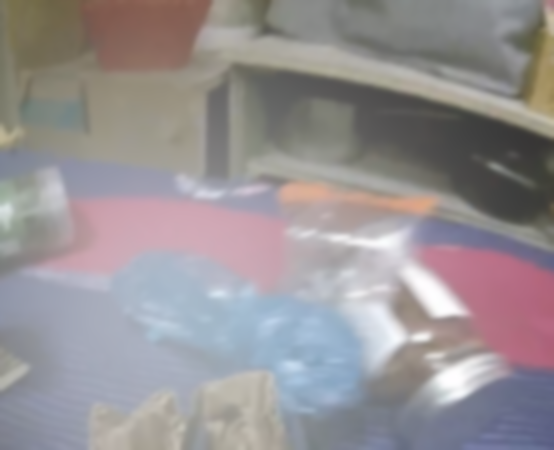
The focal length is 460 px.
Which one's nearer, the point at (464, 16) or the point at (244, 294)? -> the point at (244, 294)
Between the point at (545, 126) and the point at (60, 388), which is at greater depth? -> the point at (545, 126)
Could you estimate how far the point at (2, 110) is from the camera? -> 65.9cm
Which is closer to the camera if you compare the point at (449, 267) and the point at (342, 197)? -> the point at (342, 197)
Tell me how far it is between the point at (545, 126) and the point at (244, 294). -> 58.1cm
